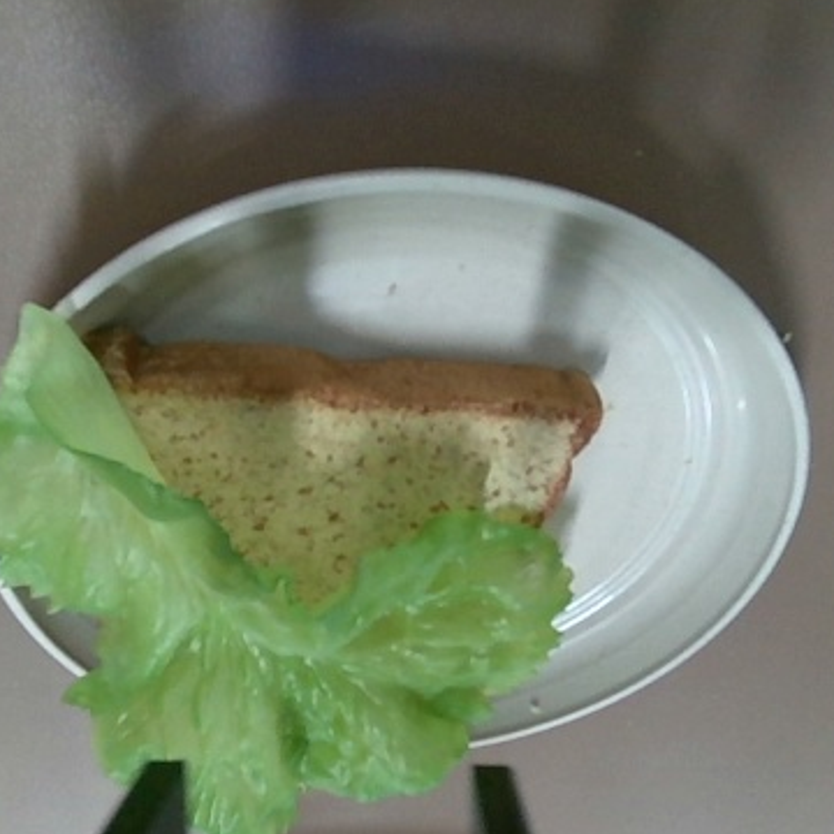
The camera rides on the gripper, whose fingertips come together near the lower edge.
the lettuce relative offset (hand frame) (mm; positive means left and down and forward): [17, -11, 51]
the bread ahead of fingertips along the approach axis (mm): 40
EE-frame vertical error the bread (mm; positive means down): -63
